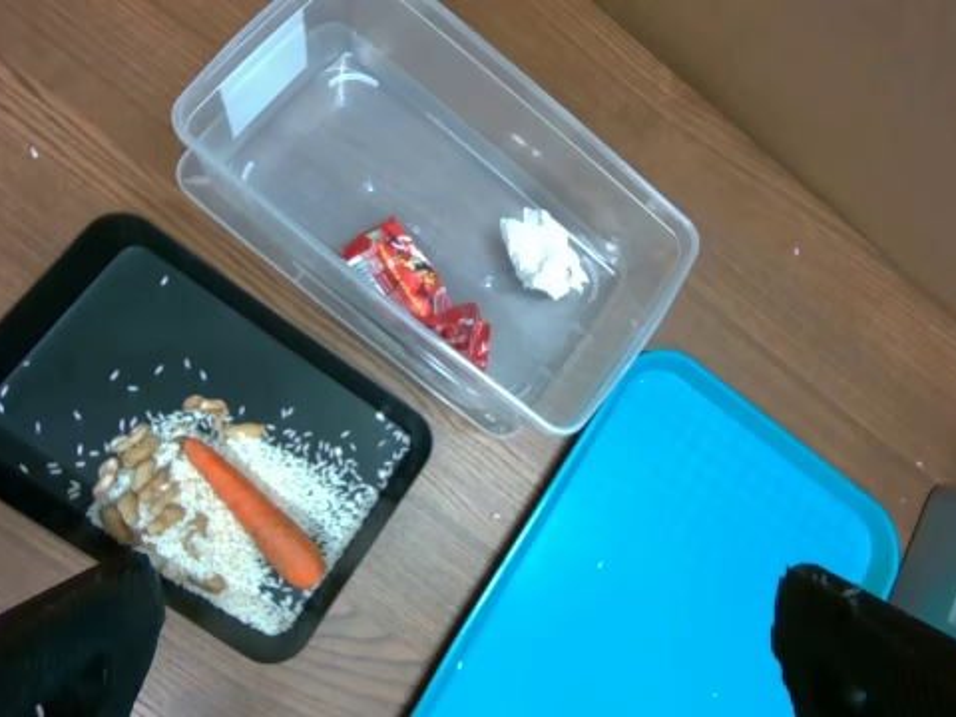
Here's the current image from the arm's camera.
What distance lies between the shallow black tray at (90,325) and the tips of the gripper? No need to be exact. Something like 43 cm.
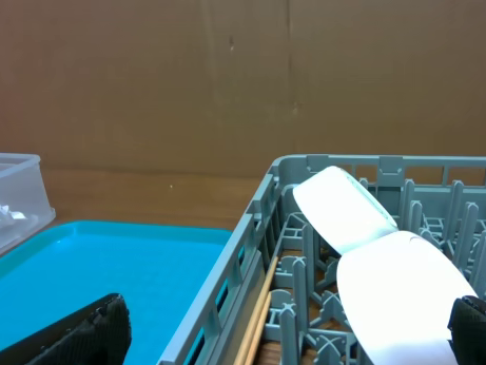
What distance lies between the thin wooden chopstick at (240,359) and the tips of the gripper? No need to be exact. Something like 21 cm.
